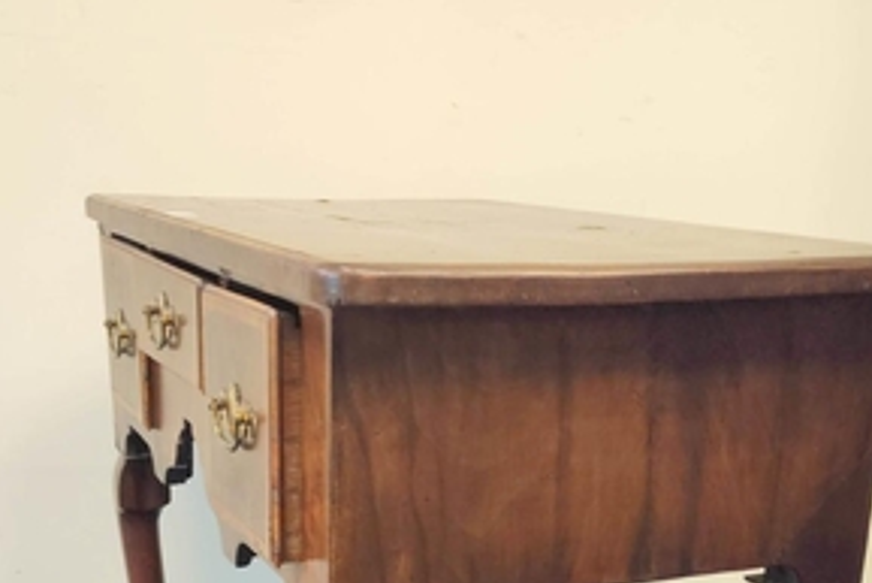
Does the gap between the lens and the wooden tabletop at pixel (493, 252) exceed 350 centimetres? nope
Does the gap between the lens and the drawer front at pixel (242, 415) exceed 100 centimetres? yep
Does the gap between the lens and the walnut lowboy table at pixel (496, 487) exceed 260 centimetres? nope
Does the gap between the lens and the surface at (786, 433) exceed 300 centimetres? nope
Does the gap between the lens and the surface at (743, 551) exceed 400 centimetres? nope
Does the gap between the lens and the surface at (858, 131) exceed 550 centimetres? nope
